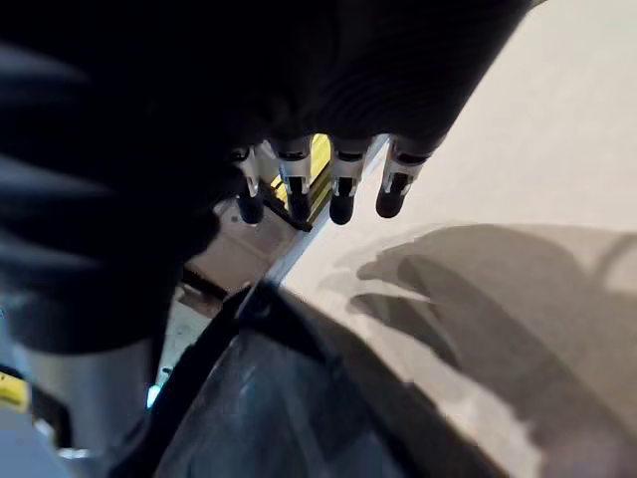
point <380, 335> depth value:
13.3cm.
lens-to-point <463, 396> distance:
9.1cm.
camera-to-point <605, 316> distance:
7.8cm.
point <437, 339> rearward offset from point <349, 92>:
2.1cm.
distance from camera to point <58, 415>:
8.9cm.
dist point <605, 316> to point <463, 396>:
4.1cm.
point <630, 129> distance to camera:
9.9cm.
